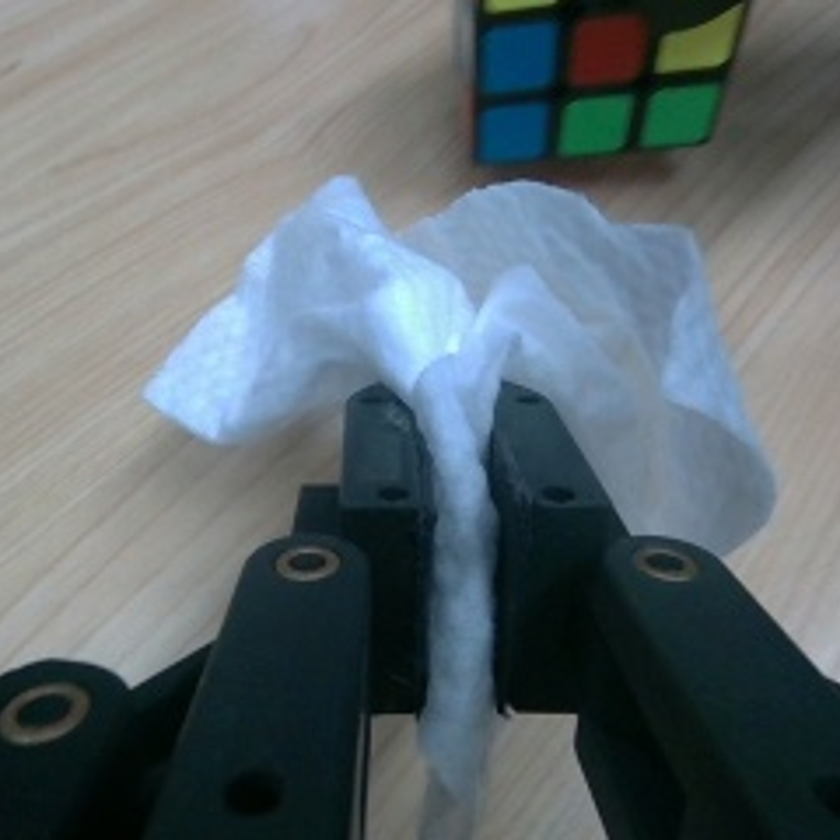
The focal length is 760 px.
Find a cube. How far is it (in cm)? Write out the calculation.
Pixel: (603, 71)
Opposite edges: (470, 82), (722, 82)
Size in the image = 722 - 470 = 252 px
Physical size ≈ 5.3 cm
Depth = focal length · physical size / size in the image = 760 · 5.3 / 252 = 16.0 cm
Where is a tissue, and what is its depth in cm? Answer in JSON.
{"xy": [470, 351], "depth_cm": 9.1}
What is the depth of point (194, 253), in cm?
18.7
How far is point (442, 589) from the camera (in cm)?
8.1
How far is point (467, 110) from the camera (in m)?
0.22
